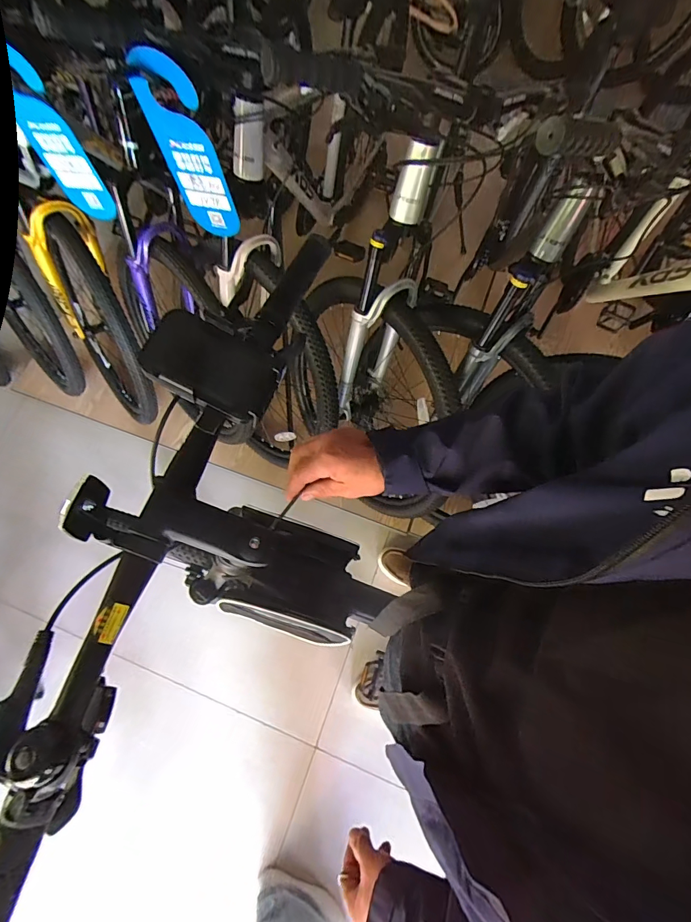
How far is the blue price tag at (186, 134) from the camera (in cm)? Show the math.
Opposite edges: (143, 46), (230, 237)
Physical span ≈ 32.9 cm
Apparent span = √((230 - 143)² + (237 - 46)²) = 210 px
Focal length ≈ 410 px
Depth = focal length × physical span / apparent span = 410 × 32.9 / 210 = 64.2 cm
